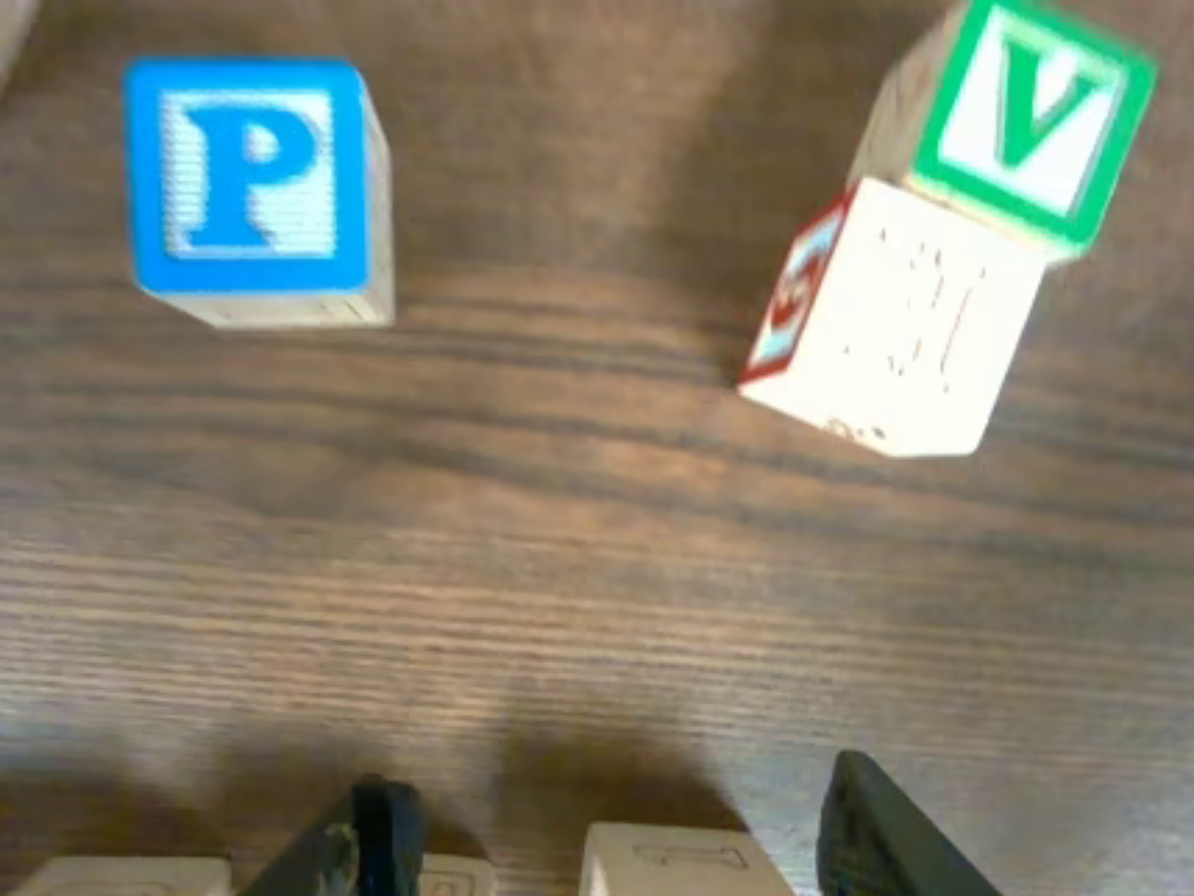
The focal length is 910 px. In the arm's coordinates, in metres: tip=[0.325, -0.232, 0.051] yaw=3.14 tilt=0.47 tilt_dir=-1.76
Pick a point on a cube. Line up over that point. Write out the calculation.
Cube: at (263, 237)
Spot straight below the gripper: (548, 697)
Error right in the picture ≈ -0.040 m
Error up in the picture ≈ 0.069 m
Picture right, in the arm's axes = (cos(yaw), sin(yaw)) = (cos(3.14), sin(3.14)) = (-1.000, 0.002)
Picture up, in the arm's axes = (-sin(yaw), cos(yaw)) = (-0.002, -1.000)
Move = error right × picture right + error up × picture up = -0.040 × (-1.000, 0.002) + 0.069 × (-0.002, -1.000) = (0.040, -0.069) m
Target = tip + move = (0.325, -0.232) + (0.040, -0.069) = (0.365, -0.301) m
Length of the move = √(0.040² + (-0.069)²) = 0.080 m
Lined up before moving (within 0.02 m)? 0.080 ≥ 0.02, so no
